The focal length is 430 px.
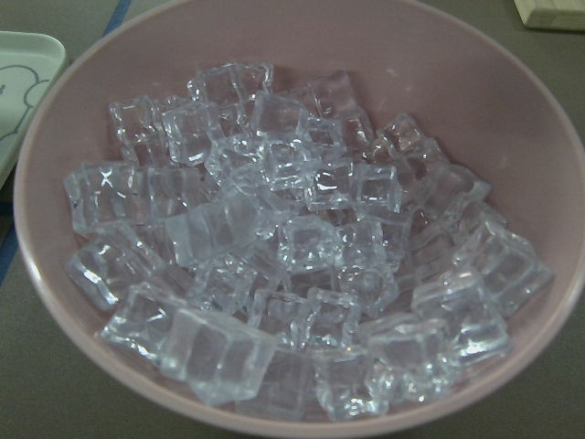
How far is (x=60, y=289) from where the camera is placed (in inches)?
4.91

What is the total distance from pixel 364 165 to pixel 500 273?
82 mm

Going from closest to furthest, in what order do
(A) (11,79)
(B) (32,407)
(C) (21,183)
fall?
(C) (21,183) → (B) (32,407) → (A) (11,79)

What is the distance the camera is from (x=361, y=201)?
198 mm

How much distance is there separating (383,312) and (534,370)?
0.10m

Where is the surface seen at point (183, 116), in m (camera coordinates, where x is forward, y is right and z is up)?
(0.203, -0.052, 0.050)

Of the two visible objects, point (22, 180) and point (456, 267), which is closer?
point (22, 180)

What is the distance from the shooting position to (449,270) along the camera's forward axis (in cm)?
17.6

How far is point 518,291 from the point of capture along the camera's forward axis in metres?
0.15

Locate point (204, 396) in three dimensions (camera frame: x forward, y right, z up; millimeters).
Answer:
(116, -24, -48)

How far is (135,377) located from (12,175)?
212mm

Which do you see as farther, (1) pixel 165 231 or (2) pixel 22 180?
(1) pixel 165 231

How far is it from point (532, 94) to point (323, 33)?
0.10m

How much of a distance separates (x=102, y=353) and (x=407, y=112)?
18.4 centimetres

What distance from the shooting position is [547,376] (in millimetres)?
207

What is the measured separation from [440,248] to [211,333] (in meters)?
0.11

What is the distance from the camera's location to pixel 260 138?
0.20 metres

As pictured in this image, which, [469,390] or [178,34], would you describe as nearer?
[469,390]

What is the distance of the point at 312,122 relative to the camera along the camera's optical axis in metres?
0.21

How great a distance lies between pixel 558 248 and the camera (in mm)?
156

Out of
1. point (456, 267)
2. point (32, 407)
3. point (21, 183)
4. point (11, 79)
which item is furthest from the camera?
point (11, 79)

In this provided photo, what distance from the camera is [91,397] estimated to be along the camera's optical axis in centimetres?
19.5

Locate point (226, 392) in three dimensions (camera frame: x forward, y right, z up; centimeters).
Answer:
(12.1, -1.9, -4.9)
